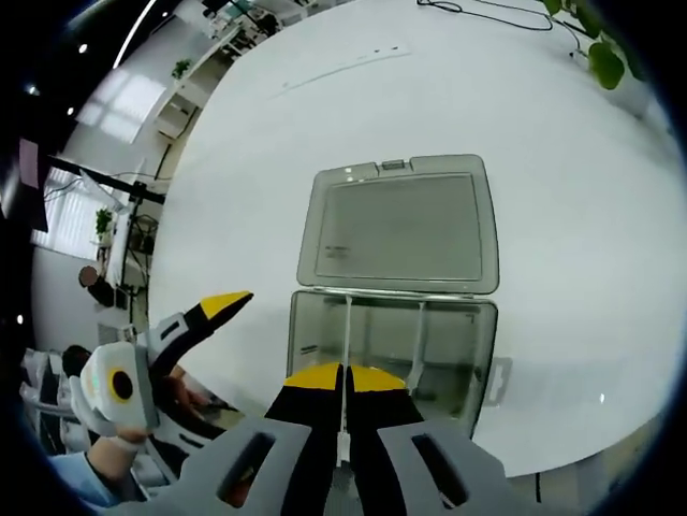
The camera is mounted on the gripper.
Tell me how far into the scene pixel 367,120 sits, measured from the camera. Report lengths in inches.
about 9.6 inches
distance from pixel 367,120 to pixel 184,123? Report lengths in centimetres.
about 466.0 centimetres
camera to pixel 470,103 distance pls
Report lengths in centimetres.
about 18.8 centimetres
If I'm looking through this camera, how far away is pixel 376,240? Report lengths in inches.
about 7.3 inches
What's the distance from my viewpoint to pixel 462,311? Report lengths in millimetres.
about 168 millimetres
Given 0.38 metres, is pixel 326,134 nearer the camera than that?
yep
